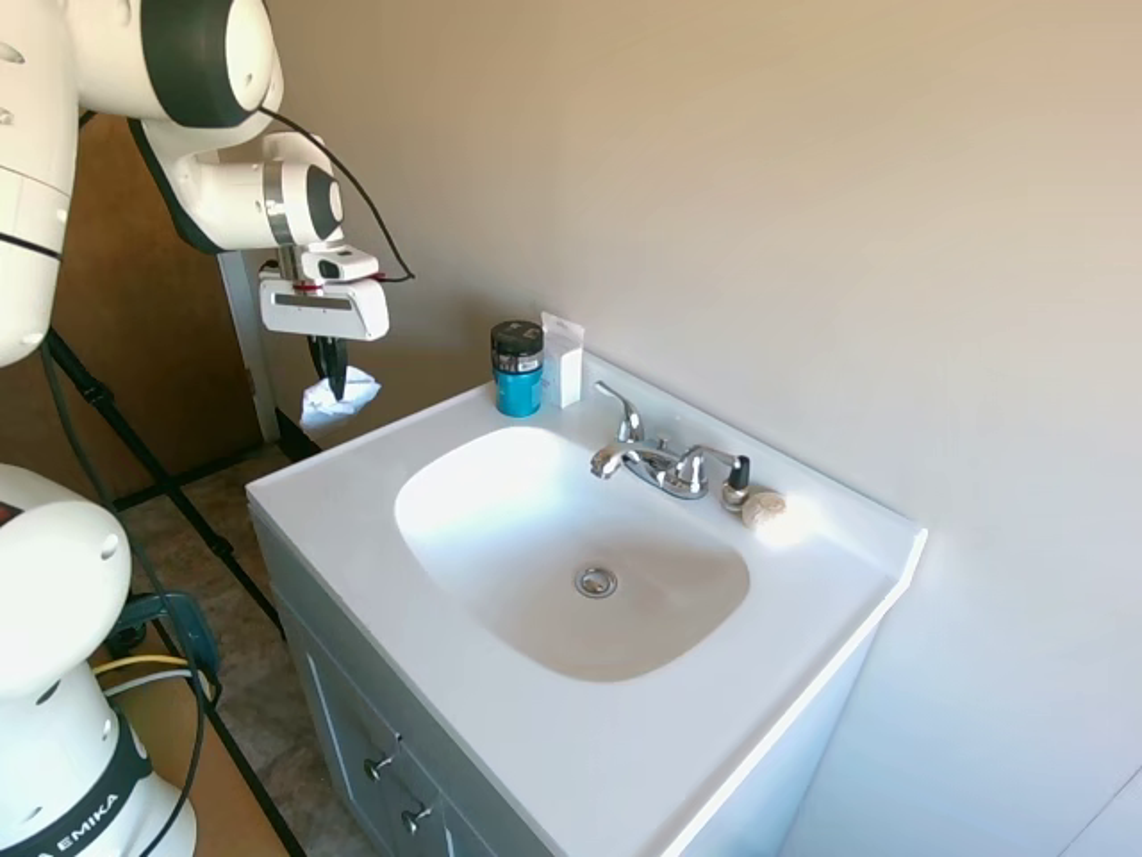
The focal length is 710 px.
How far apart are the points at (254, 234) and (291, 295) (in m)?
0.165
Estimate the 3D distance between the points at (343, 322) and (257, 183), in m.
0.202
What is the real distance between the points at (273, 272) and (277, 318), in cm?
6.3
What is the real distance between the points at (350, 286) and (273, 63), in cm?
32.8
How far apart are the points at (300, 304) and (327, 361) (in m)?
0.083
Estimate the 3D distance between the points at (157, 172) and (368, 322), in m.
0.283
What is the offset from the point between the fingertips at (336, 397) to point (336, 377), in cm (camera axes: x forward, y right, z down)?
-2.6, 0.9, -2.6
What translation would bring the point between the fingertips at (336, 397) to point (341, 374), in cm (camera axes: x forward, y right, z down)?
-1.8, 1.3, -3.1
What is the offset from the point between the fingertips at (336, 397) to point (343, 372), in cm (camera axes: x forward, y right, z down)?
-1.6, 1.5, -3.4
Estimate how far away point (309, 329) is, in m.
0.952
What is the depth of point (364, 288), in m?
0.895
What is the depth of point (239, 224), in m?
0.778
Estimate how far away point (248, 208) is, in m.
0.772
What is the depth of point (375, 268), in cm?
91.2
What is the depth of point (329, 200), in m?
0.803
